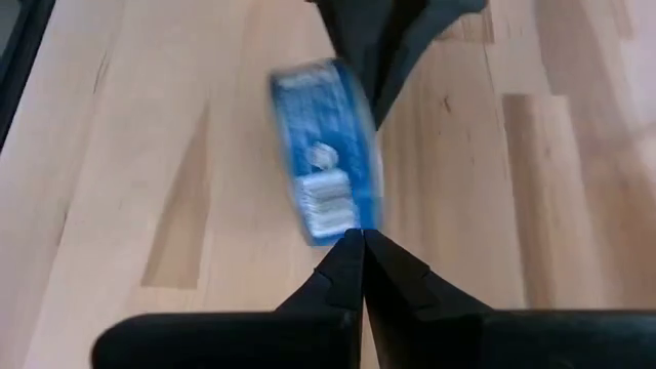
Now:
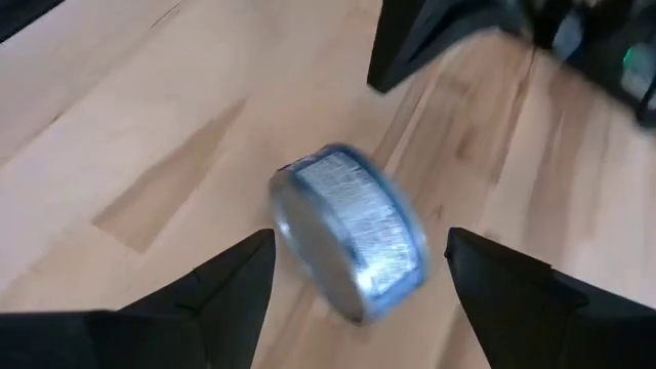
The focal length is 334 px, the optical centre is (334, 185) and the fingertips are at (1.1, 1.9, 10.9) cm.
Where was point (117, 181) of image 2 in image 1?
[142, 241]
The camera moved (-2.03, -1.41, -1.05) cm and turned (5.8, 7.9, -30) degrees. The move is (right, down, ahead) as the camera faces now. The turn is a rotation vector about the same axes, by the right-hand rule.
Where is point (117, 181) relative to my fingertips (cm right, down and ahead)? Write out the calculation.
Match in image 1: (142, 241)
Lens distortion: small
With the camera's turn undone = (142, 241) rotated by (-5.8, -7.9, 30) degrees = (63, 154)
Parallax in x = 63 - 117 = -54 px
Pixels from centre = 63 - 334 = -271 px
Depth = (focal length × move right - pixels from centre × move ahead) / parallax = (334 × (-2.03) - (-271) × (-1.05)) / (-54) = (-678.02 - 284.55) / (-54) = -962.57 / (-54) = 17.8 cm
Right of the camera = (x - centre x) × depth / focal length = (117 - 334) × 17.8 / 334 = -11.6 cm
Down from the camera = (y - centre y) × depth / focal length = (181 - 185) × 17.8 / 334 = -0.2 cm
Offset = (right, down, depth) - fingertips = (-11.6, -0.2, 17.8) - (1.1, 1.9, 10.9) = (-12.7, -2.1, 6.9) cm
If I closed now, would that point be between the fingertips? no
